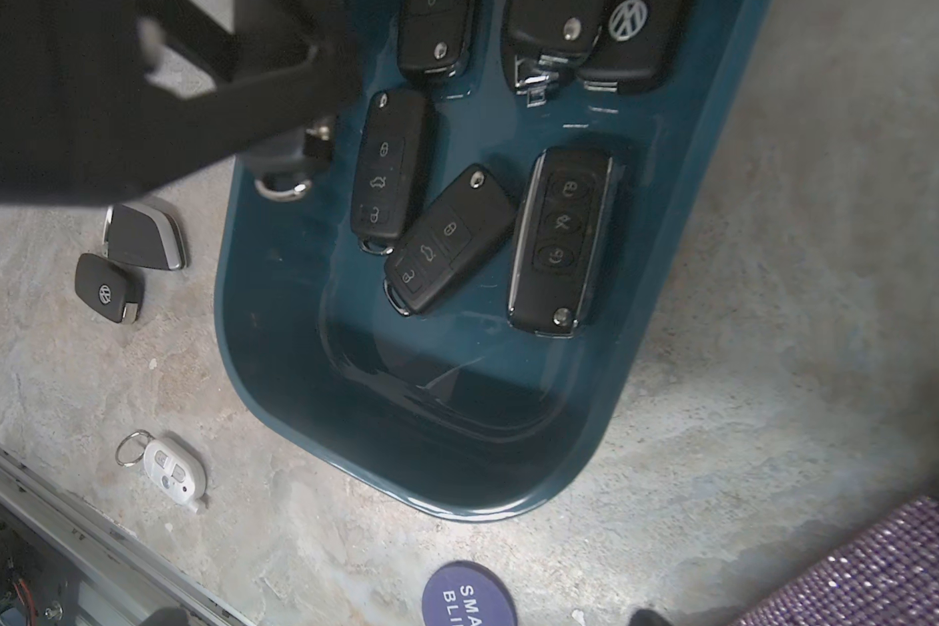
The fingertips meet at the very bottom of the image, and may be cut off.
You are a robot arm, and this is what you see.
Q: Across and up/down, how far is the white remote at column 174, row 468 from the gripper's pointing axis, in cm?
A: Aligning the claw with the white remote at column 174, row 468 in the gripper's own frame takes 16.1 cm to the left and 11.0 cm down.
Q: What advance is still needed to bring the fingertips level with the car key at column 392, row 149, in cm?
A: About 16.9 cm, forward only.
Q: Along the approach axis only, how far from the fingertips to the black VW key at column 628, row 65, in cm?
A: 13.1 cm along the approach axis.
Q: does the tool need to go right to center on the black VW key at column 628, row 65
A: yes
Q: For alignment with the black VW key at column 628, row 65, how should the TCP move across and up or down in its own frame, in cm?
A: Go 8.0 cm to the right and 10.6 cm up.
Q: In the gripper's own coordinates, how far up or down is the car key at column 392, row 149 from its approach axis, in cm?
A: The up/down offset of the car key at column 392, row 149 from the tool axis, in the tool frame, is 7.9 cm up.
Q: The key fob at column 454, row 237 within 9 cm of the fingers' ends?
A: no
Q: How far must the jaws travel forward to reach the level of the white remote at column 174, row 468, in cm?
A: 18.4 cm more.
